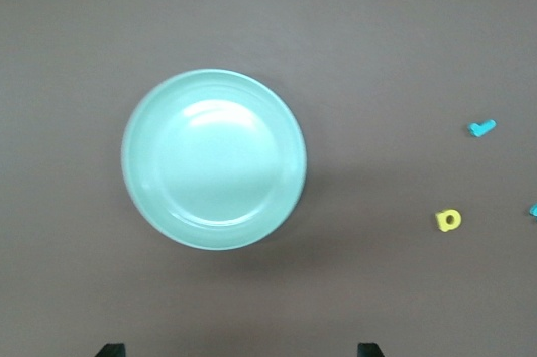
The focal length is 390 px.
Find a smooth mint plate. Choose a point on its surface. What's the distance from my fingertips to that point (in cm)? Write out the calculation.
Where the fingertips would meet: pixel (243, 351), depth: about 16.4 cm
Smooth mint plate: pixel (214, 158), depth: about 44.3 cm
Forward = object depth - fingertip depth = 44.3 - 16.4 = 27.9 cm
Right of the fingertips: about -5.0 cm
Down from the fingertips: about -11.4 cm
Straight-line distance = sqrt(forward^2 + right^2 + down^2) = sqrt(27.9^2 + (-5.0)^2 + (-11.4)^2) = 30.6 cm
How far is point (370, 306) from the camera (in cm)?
48.6
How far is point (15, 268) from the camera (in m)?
0.48
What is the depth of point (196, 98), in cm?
42.7
